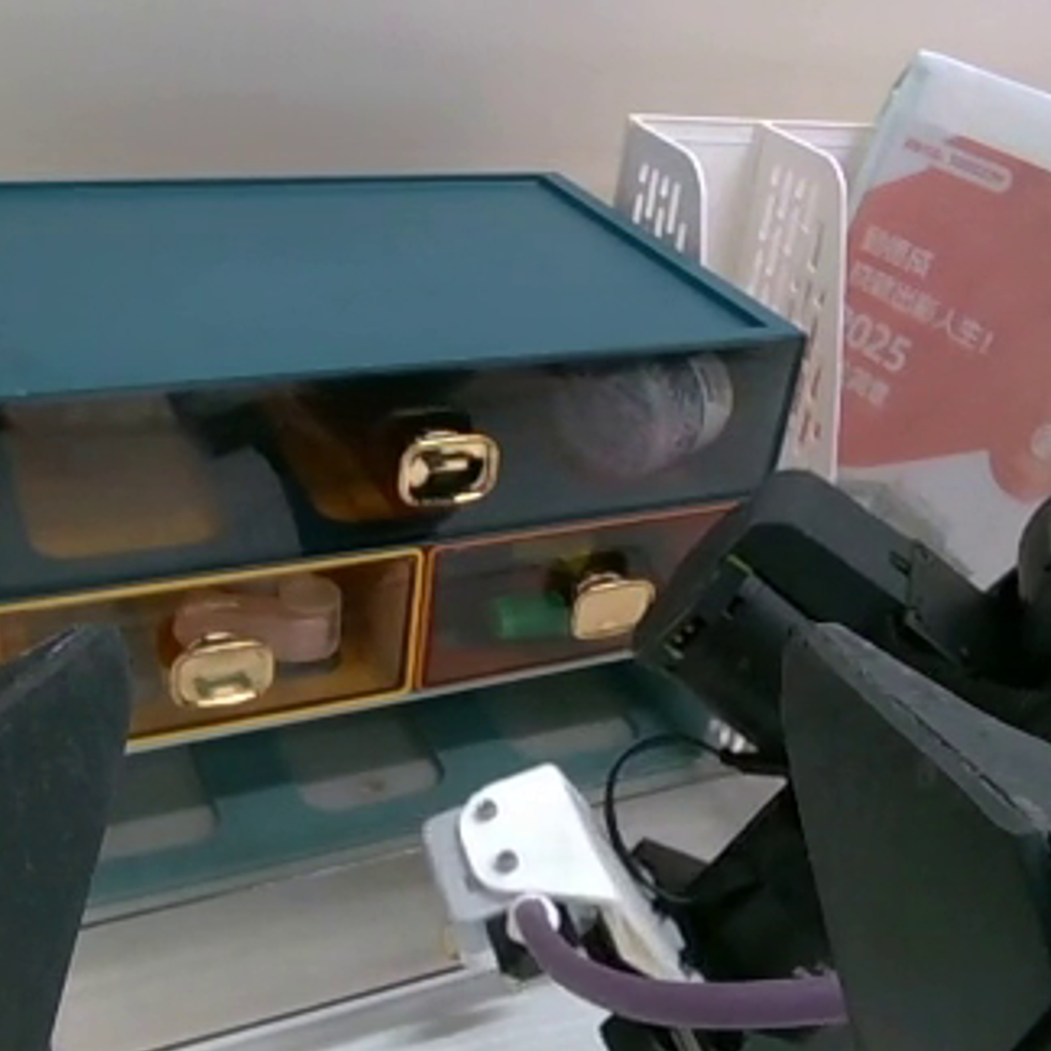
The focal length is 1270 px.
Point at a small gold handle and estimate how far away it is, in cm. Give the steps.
Position in the image: (231, 669)
Opposite edges: (170, 671), (274, 671)
Size in the image = 274 - 170 = 104 px
Physical size: about 3.8 cm
Distance = focal length * physical size / size in the image = 1270 * 3.8 / 104 = 46.4 cm
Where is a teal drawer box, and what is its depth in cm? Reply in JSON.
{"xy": [215, 377], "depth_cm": 42.3}
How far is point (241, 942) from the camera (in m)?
0.510
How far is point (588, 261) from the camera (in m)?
0.577
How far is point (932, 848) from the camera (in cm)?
9.8
